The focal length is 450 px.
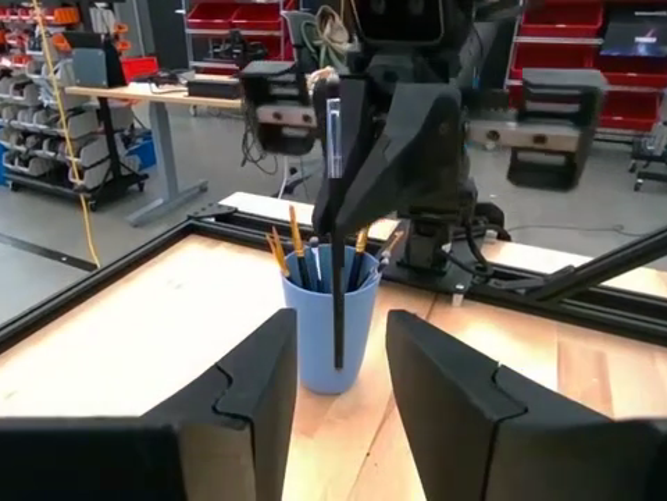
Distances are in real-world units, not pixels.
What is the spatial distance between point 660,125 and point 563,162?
3.98 meters

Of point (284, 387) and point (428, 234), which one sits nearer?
point (284, 387)

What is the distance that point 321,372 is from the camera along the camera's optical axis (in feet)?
1.33

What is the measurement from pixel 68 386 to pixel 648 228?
3127 mm

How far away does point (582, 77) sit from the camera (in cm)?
19.2

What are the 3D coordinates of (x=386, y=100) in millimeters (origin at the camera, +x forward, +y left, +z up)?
(230, -27, 76)

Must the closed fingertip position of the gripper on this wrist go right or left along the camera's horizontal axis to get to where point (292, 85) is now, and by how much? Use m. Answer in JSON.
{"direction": "left", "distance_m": 0.026}

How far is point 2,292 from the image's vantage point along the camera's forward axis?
2.00 m

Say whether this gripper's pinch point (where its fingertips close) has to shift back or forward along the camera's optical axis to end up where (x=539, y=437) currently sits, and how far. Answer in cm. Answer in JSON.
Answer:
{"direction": "back", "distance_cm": 5.9}

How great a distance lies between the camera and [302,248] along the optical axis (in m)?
0.41

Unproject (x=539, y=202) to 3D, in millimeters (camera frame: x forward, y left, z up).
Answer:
(3070, -1360, 317)

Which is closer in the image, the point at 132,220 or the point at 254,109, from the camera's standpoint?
the point at 254,109

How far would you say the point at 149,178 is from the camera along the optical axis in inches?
129.09

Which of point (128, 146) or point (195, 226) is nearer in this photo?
point (195, 226)

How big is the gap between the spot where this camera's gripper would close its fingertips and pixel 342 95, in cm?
14.1

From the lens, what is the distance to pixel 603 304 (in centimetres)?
54.4

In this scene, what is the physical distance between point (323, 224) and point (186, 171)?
3.43m

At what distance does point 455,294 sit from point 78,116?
2.75 metres

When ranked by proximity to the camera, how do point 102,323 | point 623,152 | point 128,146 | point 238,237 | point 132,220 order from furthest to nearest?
1. point 623,152
2. point 128,146
3. point 132,220
4. point 238,237
5. point 102,323

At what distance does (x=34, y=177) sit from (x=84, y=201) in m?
0.55

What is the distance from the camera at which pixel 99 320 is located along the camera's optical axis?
1.643 feet

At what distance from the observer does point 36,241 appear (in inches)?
96.19

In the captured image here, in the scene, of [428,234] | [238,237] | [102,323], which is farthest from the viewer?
[238,237]

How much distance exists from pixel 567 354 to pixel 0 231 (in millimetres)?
3033

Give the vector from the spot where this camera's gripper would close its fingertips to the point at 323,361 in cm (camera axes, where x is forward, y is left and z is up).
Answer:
(28.8, 1.3, -7.8)

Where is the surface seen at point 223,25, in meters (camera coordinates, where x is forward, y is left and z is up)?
(4.611, 1.156, 2.336)

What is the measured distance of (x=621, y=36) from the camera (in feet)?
11.35
